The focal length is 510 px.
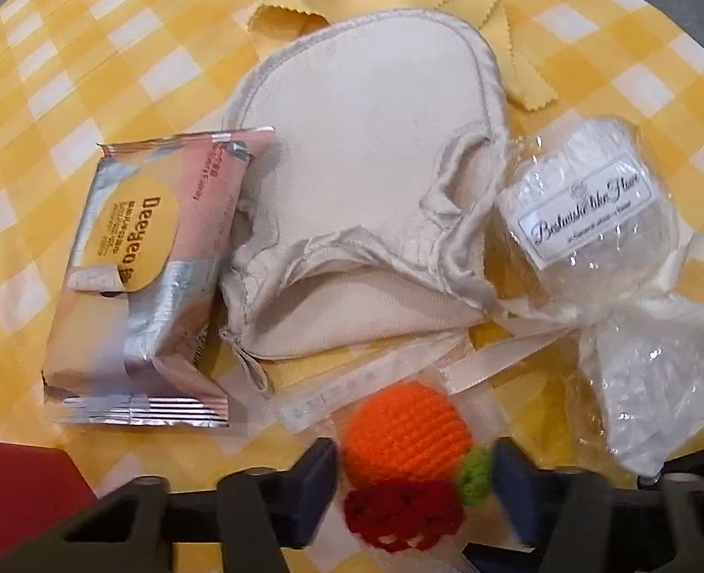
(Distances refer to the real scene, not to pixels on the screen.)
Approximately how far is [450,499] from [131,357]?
11.0 centimetres

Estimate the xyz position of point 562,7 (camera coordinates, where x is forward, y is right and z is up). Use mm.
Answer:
(223, 105, 150)

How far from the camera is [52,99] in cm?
23.2

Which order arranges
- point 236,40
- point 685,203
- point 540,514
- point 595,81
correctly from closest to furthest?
1. point 540,514
2. point 685,203
3. point 595,81
4. point 236,40

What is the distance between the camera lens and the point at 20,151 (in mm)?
222

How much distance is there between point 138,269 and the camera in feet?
0.545

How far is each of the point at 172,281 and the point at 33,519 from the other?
0.308 feet

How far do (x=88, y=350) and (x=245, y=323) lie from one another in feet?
0.192

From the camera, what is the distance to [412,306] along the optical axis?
0.552 ft

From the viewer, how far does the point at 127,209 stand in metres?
0.176

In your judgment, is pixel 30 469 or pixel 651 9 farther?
pixel 651 9

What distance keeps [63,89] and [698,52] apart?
0.346 m

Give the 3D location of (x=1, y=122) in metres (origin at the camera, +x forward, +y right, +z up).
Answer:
(0.232, -0.205, 0.098)

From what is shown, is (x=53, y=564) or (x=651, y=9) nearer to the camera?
(x=53, y=564)

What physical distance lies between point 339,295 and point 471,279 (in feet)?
0.164

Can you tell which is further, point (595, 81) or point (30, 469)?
point (595, 81)

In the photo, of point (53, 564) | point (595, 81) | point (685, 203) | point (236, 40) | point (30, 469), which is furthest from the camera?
point (236, 40)

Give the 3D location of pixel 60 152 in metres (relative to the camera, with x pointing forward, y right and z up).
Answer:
(0.219, -0.146, 0.069)

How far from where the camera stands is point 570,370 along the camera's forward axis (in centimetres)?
16.7

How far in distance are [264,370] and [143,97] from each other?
0.490 feet

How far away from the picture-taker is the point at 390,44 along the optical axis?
0.652 ft

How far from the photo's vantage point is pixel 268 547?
0.071m

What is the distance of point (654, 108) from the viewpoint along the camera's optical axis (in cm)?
19.9
